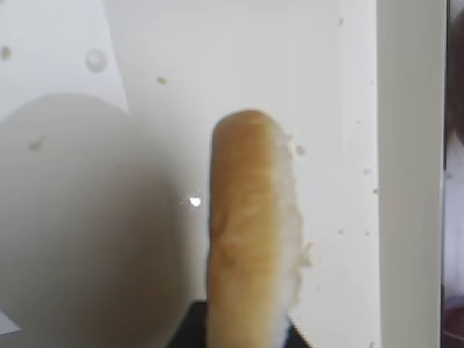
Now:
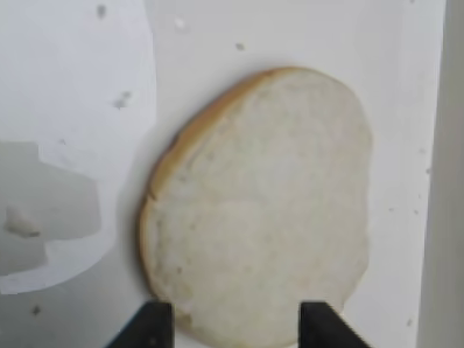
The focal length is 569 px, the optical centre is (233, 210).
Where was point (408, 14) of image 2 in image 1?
[338, 39]
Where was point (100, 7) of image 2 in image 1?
[7, 51]
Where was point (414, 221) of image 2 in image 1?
[366, 242]
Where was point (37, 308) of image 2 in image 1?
out of view
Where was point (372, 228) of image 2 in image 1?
[322, 252]
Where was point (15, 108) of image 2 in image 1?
out of view
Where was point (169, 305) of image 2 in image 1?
on the gripper
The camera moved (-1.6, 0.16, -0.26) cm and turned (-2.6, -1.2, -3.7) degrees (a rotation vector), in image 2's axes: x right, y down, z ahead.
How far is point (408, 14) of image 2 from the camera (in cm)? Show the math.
Match in image 1: (338, 39)
Lens distortion: small
Without the rotation = (338, 39) rotated by (2.6, 1.2, 3.7) degrees = (364, 17)
Parallax in x = 364 - 408 = -44 px
Pixels from centre = 364 - 233 = 131 px
Depth = (focal length · move right - pixels from centre · move ahead) / parallax = (569 · (-1.6) - 131 · (-0.26)) / (-44) = (-910.4 - (-34.06)) / (-44) = -876.34 / (-44) = 19.9 cm
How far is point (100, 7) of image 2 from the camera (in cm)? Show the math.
Match in image 1: (7, 51)
Lens distortion: small
Without the rotation = (7, 51) rotated by (2.6, 1.2, 3.7) degrees = (29, 10)
Parallax in x = 29 - 100 = -71 px
Pixels from centre = 29 - 233 = -204 px
Depth = (focal length · move right - pixels from centre · move ahead) / parallax = (569 · (-1.6) - (-204) · (-0.26)) / (-71) = (-910.4 - 53.04) / (-71) = -963.44 / (-71) = 13.6 cm
